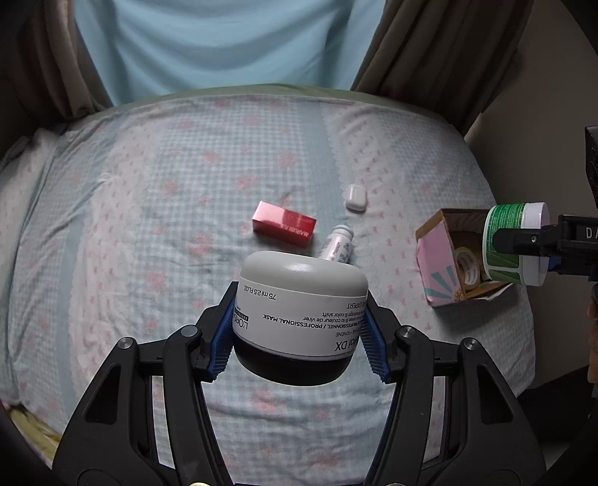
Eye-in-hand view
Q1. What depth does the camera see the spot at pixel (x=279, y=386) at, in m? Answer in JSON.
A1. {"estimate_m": 0.296}

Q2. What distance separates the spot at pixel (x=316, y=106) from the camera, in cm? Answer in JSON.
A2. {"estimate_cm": 60.4}

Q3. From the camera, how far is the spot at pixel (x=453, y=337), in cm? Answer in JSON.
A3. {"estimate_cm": 35.6}

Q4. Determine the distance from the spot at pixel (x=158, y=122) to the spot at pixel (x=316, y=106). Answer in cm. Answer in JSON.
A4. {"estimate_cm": 46.2}

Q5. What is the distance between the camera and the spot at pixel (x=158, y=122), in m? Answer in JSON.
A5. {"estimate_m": 0.513}

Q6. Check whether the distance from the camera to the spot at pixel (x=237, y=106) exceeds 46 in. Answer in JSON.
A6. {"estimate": false}

